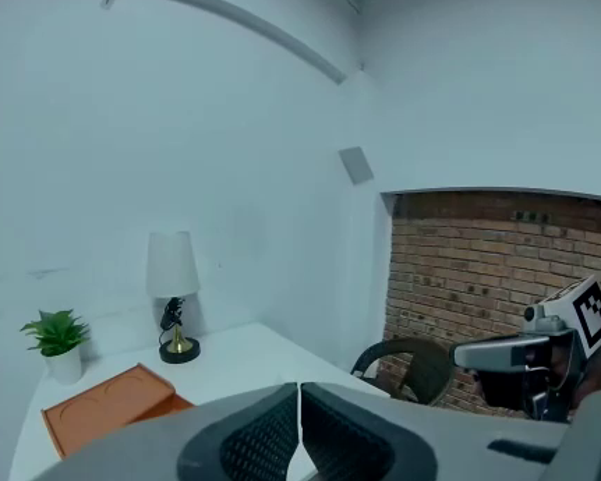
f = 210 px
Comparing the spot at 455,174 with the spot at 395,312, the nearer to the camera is the spot at 455,174.
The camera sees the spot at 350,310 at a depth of 1.30 m.
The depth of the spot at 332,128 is 1.21 m.
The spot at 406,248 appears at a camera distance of 1.30 m.
